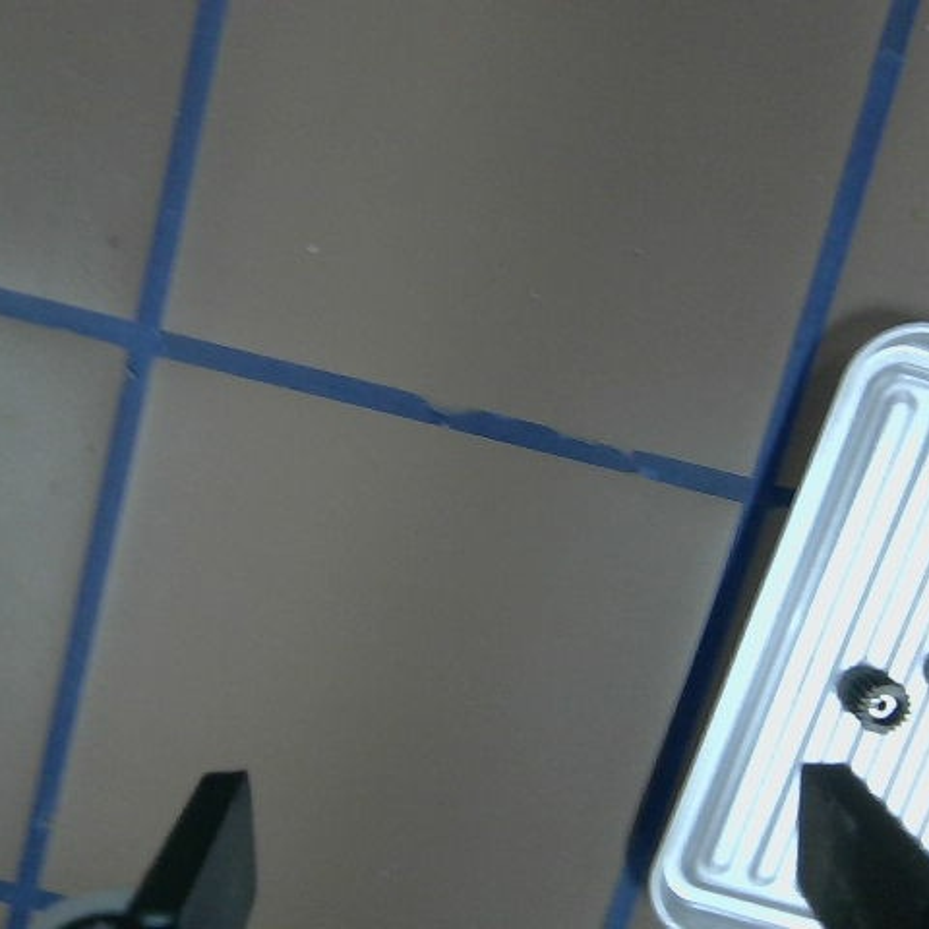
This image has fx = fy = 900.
Question: How much jaw opening does the small black toothed bearing gear located at column 868, row 691 require?
Answer: 0.8 inches

Question: What does the small black toothed bearing gear located at column 868, row 691 measure lengthwise?
1: 0.5 inches 2: 1.1 inches 3: 2.2 inches
Answer: 2

Question: What's the camera depth reading for the small black toothed bearing gear located at column 868, row 691?
1: 23.5 inches 2: 13.7 inches 3: 4.7 inches 4: 8.0 inches
Answer: 2

